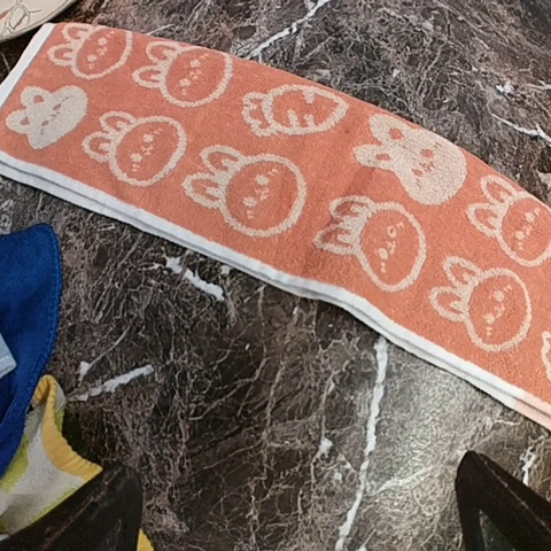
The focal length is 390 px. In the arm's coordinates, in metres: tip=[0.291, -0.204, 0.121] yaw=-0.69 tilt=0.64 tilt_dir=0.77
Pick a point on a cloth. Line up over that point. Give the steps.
Cloth: pixel (276, 175)
Going straight down, the gripper lands at: (282, 423)
Offset right in the picture ~ -0.004 m
Offset up in the picture ~ 0.135 m
Picture right, in the arm's axes = (cos(yaw), sin(yaw)) = (cos(-0.69), sin(-0.69)) = (0.771, -0.637)
Picture up, in the arm's axes = (-sin(yaw), cos(yaw)) = (0.637, 0.771)
Move = offset right * picture right + offset up * picture up = -0.004 * (0.771, -0.637) + 0.135 * (0.637, 0.771) = (0.083, 0.107) m
Target = tip + move = (0.291, -0.204) + (0.083, 0.107) = (0.374, -0.097) m
Length of the move = sqrt(0.083**2 + 0.107**2) = 0.135 m
Lined up already (within 0.02 m)? 0.135 >= 0.02, so no
